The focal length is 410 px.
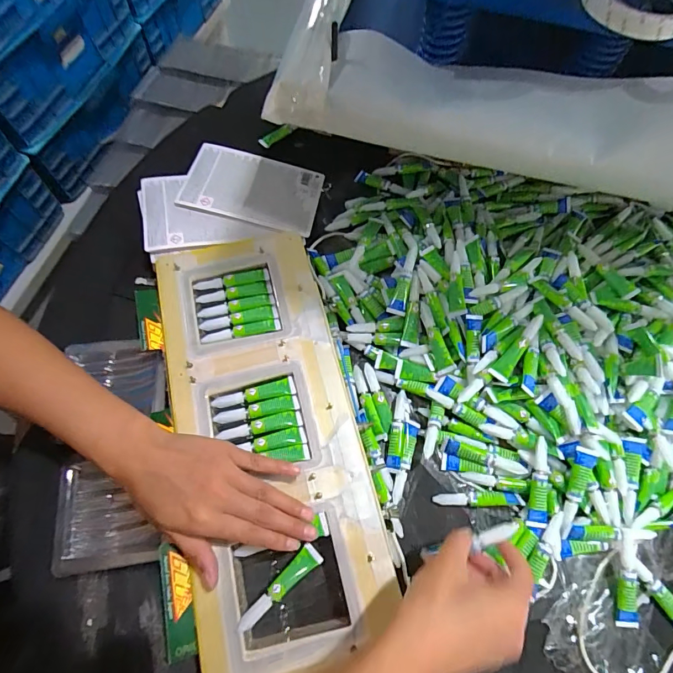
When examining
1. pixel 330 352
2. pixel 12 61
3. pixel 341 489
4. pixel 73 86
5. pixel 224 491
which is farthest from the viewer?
pixel 73 86

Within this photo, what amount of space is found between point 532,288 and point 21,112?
775 millimetres

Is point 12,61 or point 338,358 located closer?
point 338,358

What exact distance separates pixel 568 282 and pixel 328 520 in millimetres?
359

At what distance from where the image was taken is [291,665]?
0.317 metres

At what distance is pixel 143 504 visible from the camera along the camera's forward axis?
0.323 m

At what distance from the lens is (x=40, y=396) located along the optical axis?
12.73 inches

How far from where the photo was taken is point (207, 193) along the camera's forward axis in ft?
1.672

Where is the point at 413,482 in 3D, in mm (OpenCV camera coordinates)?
(78, 148, 412)

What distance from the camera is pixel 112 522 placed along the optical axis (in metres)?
0.374

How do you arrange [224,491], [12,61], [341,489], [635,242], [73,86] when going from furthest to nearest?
[73,86] > [12,61] > [635,242] > [341,489] > [224,491]

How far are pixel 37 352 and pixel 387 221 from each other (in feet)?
1.279

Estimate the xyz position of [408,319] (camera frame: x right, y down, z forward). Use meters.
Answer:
(0.078, -0.019, 0.441)

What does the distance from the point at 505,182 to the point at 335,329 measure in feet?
1.042

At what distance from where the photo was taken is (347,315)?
46.4cm

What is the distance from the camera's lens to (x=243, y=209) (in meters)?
0.510

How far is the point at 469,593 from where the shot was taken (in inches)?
11.06

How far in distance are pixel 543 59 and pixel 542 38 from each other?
19mm

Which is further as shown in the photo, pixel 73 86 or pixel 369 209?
pixel 73 86

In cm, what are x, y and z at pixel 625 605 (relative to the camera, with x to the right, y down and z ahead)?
(25.6, 23.9, 36.0)

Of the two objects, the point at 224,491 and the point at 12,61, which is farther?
the point at 12,61

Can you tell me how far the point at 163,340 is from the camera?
0.423 m

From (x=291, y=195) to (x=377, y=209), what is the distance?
4.55 inches
